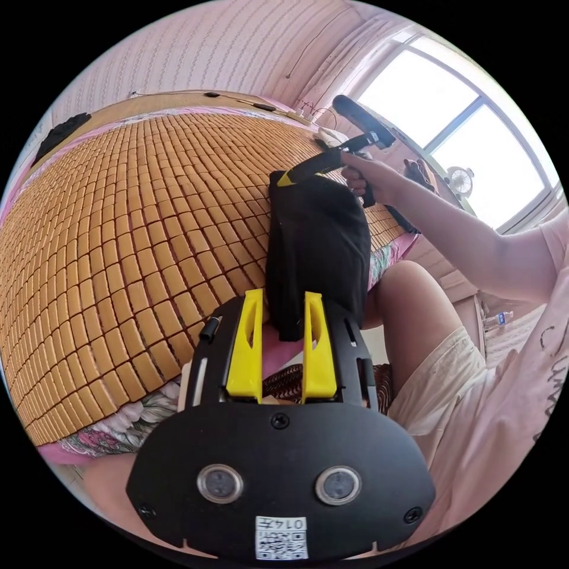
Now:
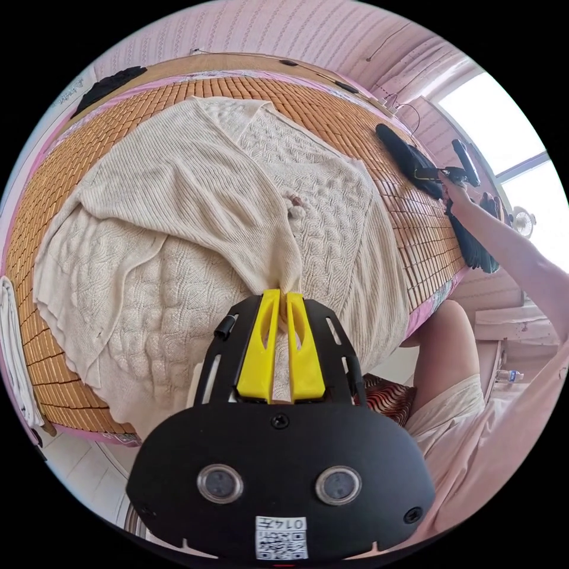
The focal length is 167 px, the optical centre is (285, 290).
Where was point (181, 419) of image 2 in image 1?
on the gripper
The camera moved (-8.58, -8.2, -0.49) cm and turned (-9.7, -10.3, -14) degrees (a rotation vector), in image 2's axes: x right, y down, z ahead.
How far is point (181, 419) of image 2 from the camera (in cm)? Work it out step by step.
Same point in image 1: it moves with the camera, so can't triangulate
Estimated depth ≈ 4.2 cm
